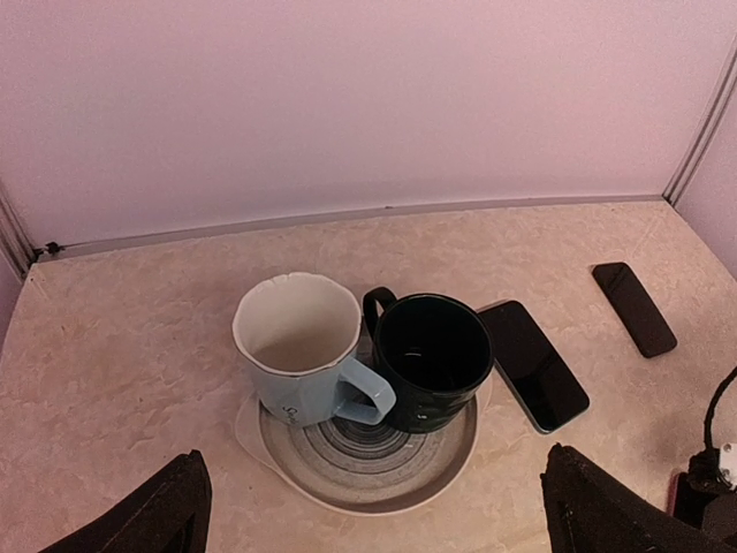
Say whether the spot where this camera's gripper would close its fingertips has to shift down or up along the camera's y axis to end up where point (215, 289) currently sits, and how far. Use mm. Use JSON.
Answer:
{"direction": "up", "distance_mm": 37}

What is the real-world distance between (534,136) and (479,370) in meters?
0.402

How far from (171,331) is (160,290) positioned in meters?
0.061

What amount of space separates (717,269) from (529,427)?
0.543 metres

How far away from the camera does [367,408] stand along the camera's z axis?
10.46 inches

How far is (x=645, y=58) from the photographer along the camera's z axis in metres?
0.456

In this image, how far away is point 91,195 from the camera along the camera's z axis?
0.427 metres

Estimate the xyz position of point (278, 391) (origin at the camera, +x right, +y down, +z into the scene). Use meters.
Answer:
(-0.058, 0.072, 0.248)

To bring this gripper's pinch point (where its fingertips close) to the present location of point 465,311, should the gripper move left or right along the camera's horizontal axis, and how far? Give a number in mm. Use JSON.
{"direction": "right", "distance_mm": 74}

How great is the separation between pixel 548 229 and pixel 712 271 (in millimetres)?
346

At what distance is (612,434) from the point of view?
33.6 centimetres

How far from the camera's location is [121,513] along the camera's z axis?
0.202 ft

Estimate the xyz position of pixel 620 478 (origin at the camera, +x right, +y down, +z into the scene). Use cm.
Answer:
(23.9, 19.2, 30.3)

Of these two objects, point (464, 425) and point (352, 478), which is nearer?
point (352, 478)

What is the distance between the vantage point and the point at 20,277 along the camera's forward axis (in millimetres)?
431

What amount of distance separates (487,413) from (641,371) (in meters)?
0.212

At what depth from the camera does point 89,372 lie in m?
0.333

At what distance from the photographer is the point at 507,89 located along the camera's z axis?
0.468 metres

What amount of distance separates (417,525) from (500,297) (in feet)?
0.880

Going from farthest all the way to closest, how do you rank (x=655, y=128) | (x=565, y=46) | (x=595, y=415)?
(x=655, y=128) > (x=565, y=46) > (x=595, y=415)

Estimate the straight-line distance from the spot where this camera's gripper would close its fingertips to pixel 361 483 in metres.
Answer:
0.225

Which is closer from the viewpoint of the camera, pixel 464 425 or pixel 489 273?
pixel 464 425

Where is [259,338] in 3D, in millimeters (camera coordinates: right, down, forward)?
(-79, 44, 284)

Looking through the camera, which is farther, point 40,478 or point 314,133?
point 314,133

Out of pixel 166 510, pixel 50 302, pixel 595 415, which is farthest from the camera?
pixel 50 302

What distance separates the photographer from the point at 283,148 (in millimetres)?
463

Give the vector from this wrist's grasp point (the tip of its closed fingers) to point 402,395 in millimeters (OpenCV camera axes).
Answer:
(21, 31, 178)
